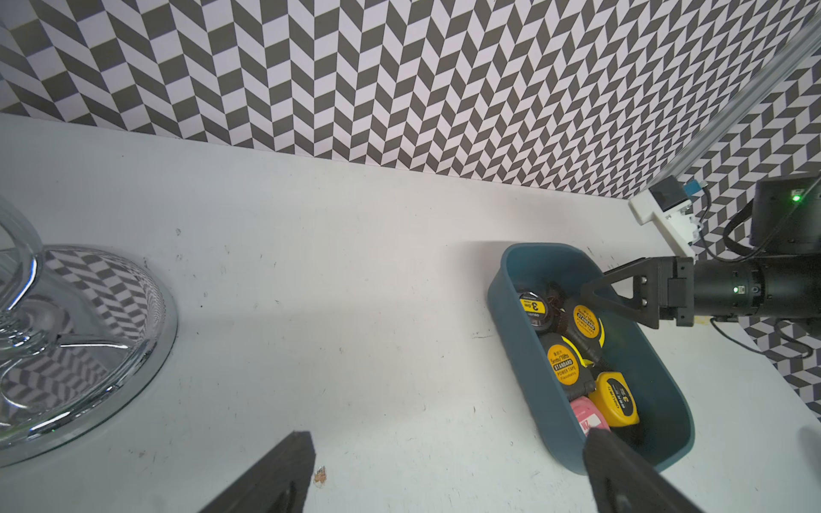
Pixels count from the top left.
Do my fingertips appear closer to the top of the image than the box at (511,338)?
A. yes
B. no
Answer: B
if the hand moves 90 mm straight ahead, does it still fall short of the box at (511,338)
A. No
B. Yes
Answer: B
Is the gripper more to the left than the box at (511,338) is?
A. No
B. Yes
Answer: B
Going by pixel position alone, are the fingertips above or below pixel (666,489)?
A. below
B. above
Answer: B
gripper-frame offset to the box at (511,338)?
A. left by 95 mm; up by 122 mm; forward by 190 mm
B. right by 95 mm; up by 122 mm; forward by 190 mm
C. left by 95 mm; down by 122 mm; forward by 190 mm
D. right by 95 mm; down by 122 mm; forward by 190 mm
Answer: D
